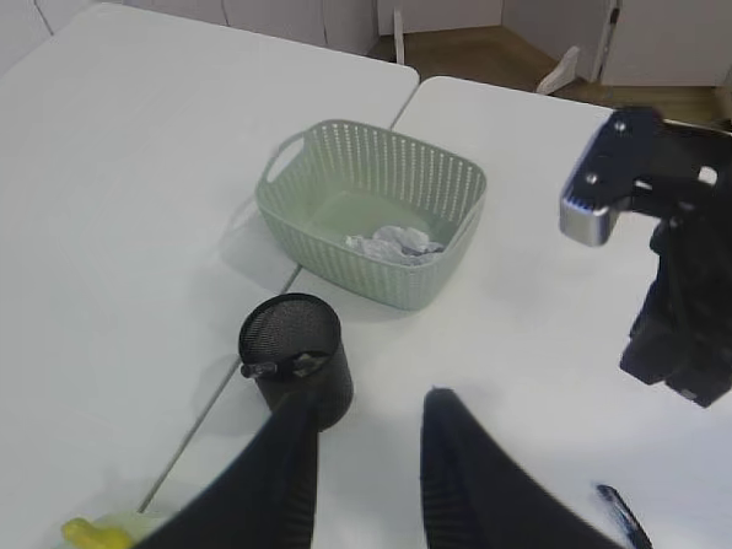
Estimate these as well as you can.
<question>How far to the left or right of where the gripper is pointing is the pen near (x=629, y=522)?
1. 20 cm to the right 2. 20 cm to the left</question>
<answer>1</answer>
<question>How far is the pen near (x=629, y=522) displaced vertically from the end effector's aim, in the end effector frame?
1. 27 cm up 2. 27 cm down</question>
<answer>2</answer>
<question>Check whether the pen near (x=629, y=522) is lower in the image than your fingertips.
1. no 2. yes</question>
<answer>2</answer>
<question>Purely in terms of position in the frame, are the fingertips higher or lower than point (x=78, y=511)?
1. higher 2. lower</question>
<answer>1</answer>
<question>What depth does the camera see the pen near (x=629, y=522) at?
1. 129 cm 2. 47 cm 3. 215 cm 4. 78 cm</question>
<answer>2</answer>
